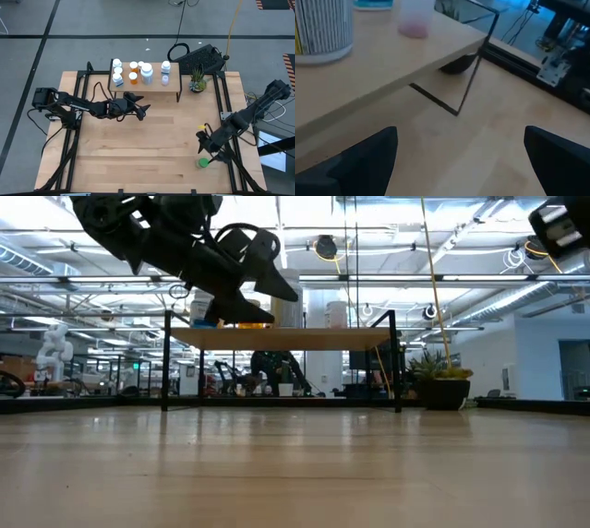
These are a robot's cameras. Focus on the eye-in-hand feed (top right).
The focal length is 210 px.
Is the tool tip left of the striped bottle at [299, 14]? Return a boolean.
False
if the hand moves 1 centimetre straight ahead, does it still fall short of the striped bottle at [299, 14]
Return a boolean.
True
